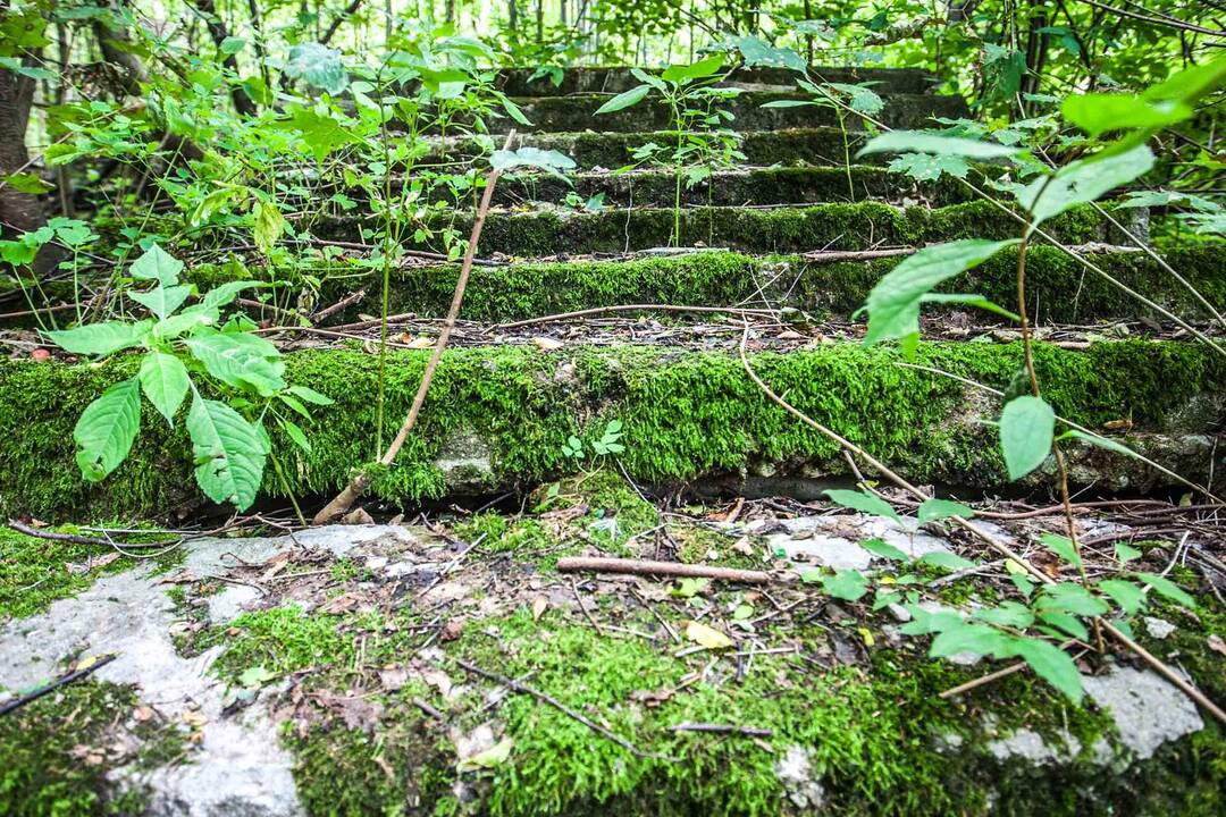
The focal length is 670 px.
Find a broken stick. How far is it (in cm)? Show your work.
Location: (661, 569)
Edge pixels: (557, 561), (774, 579)
Span in pixels = √((774 - 557)² + (579 - 561)²) = 218 px
Physical span ≈ 25.1 cm
Depth = focal length · physical span / span in pixels = 670 · 25.1 / 218 = 77.1 cm
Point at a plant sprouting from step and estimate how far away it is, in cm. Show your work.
Location: (999, 618)
Edge pixels: (805, 571), (1194, 607)
Span in pixels = √((1194 - 805)² + (607 - 571)²) = 391 px
Physical span ≈ 35.5 cm
Depth = focal length · physical span / span in pixels = 670 · 35.5 / 391 = 60.8 cm
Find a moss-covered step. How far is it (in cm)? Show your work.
Location: (774, 281)
Edge pixels: (200, 281), (1223, 281)
Span in pixels = 1223 - 200 = 1023 px
Physical span ≈ 206.9 cm
Depth = focal length · physical span / span in pixels = 670 · 206.9 / 1023 = 135.5 cm
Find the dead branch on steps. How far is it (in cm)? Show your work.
Location: (430, 365)
Edge pixels: (324, 523), (511, 134)
Span in pixels = √((511 - 324)² + (523 - 134)²) = 432 px
Physical span ≈ 59.3 cm
Depth = focal length · physical span / span in pixels = 670 · 59.3 / 432 = 92.0 cm
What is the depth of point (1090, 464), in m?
0.984
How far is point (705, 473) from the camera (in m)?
0.987
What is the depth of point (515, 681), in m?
0.629
